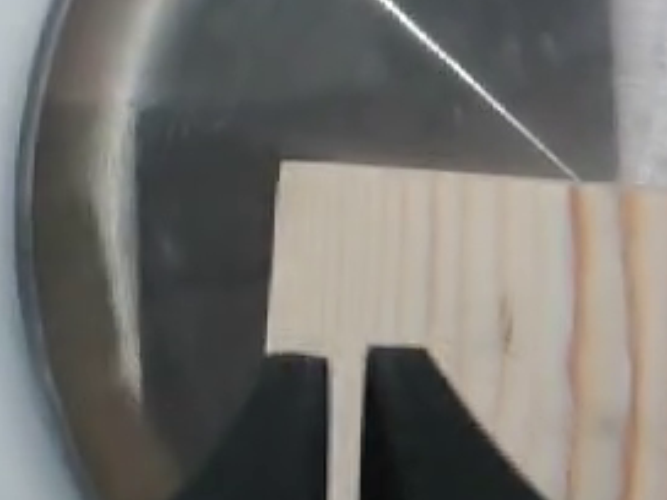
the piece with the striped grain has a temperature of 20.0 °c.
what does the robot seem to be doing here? it seems to be picking up or placing a piece of wood at a metal dish.
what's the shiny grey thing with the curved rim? a round metal dish or pan
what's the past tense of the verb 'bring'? brought
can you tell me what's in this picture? a close-up of a pale piece of wood with visible grain over a shiny, round-edged metal dish or pan, with dark gripper fingers at the bottom.
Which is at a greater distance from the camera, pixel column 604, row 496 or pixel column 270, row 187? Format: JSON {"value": "pixel column 270, row 187"}
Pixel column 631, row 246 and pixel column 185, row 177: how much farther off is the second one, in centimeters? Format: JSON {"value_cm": 7.8}
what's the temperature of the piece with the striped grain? 20.0 °c
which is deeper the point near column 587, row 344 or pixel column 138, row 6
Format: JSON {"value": "pixel column 138, row 6"}
